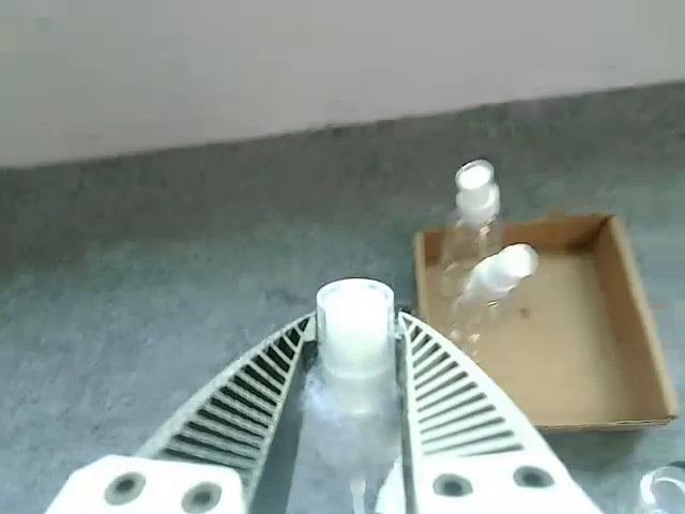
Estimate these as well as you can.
Tell me: the surface at [97, 16] or the surface at [213, 134], which is nearer the camera?
=> surface at [97, 16]
Need to know if the surface at [195, 416] is further from the camera than the surface at [271, 30]. Reply YES or NO.
=> NO
How far does the camera sit from the surface at [488, 119]? Give it in cm. Just the number.
=> 49.1
the depth at the surface at [513, 189]? Give it in cm. Just the number.
=> 44.8
I'd like to know the distance between the surface at [488, 119] and the surface at [271, 30]. Give it in cm. Just the number.
=> 23.0
Estimate the distance between the camera and the surface at [475, 413]. Give it in cm. Just the number.
=> 9.3
